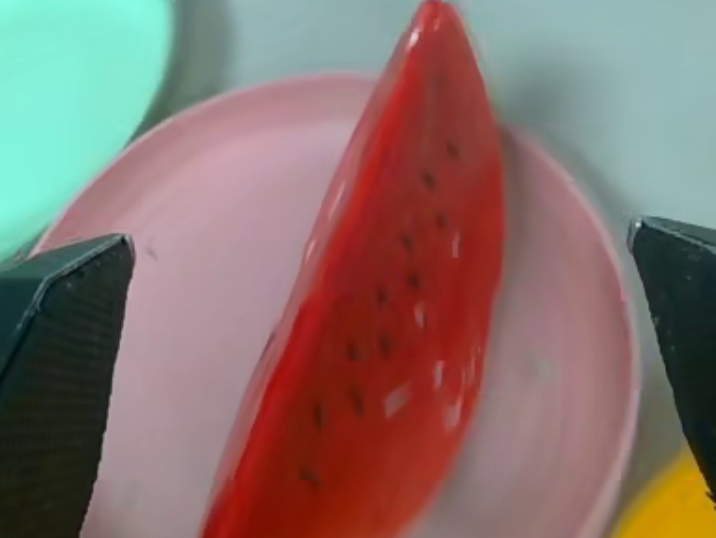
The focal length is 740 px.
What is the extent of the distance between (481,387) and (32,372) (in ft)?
0.554

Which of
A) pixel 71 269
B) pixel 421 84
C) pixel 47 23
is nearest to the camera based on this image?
pixel 71 269

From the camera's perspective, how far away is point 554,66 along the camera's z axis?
0.864 ft

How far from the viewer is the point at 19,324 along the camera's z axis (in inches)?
2.67

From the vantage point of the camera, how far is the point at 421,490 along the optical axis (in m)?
0.194

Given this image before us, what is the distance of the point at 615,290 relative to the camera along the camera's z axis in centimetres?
21.2

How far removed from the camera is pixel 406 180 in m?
0.180

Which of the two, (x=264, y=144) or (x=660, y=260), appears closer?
(x=660, y=260)

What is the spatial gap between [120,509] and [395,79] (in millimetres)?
150

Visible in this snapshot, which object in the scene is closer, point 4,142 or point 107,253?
point 107,253

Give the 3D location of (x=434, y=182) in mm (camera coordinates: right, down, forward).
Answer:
(19, -22, 189)

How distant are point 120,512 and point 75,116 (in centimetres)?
16.4

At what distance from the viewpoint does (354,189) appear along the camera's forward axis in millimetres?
172

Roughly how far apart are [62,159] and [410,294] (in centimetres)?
17.9

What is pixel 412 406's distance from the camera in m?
0.183

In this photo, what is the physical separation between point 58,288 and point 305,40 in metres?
0.243

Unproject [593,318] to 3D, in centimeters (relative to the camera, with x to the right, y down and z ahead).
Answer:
(6.7, 1.4, 21.5)

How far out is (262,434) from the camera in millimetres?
147

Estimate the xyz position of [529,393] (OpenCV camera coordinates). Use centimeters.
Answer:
(4.9, 3.5, 21.6)

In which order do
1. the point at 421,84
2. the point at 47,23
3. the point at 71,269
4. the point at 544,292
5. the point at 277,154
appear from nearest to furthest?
the point at 71,269 → the point at 421,84 → the point at 544,292 → the point at 277,154 → the point at 47,23

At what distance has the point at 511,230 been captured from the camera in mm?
231

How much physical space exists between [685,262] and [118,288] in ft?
0.230

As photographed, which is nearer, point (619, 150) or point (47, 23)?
point (619, 150)
